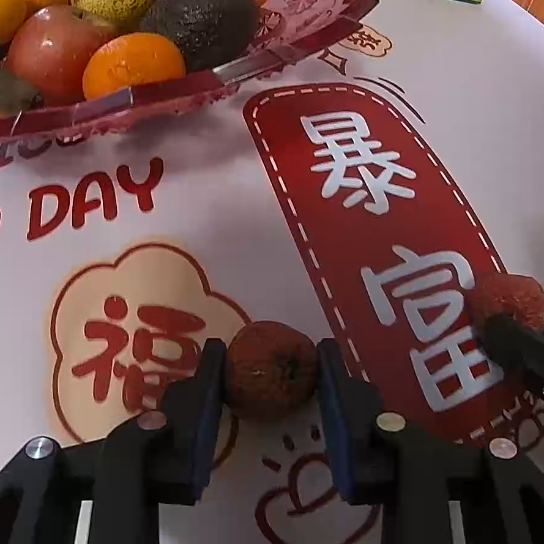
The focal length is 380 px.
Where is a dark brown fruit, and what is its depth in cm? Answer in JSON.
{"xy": [272, 364], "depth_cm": 10.2}
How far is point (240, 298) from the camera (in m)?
0.14
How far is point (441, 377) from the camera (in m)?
0.13
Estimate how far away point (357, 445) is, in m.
0.07
